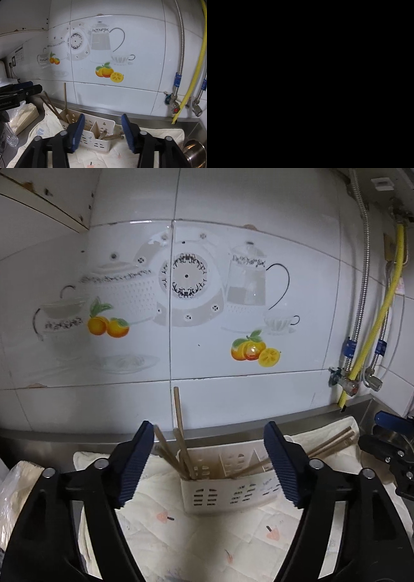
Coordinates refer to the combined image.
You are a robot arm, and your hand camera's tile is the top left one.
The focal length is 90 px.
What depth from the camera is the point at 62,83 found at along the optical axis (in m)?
0.385

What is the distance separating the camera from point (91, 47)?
291 millimetres

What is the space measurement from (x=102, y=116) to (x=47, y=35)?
1.455ft

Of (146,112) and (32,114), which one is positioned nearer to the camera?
(146,112)

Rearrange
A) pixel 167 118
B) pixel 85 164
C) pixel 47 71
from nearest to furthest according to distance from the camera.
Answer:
1. pixel 85 164
2. pixel 167 118
3. pixel 47 71

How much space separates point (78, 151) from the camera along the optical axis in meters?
0.276

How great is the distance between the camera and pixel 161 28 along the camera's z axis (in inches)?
8.05

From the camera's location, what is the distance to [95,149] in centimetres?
27.7

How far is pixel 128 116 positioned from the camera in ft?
1.081

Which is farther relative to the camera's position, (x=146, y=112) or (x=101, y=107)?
(x=101, y=107)

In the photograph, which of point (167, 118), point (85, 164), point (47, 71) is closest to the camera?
point (85, 164)

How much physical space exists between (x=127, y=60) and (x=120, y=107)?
18.0 cm

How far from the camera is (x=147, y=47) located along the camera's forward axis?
24.3 centimetres

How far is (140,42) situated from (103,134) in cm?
31.4

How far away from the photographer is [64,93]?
314 mm

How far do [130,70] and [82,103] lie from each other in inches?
9.93

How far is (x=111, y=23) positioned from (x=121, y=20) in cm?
3.3

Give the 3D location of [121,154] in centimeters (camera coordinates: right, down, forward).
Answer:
(7.2, 27.0, 26.7)

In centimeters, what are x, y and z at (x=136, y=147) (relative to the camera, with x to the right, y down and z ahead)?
(2.9, 5.5, 6.2)

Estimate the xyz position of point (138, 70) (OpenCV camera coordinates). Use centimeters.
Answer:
(11.3, -4.4, 28.0)

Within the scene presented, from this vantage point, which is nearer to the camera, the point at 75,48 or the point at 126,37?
the point at 126,37

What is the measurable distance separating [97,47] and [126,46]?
0.093m

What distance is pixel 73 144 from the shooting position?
0.064 meters
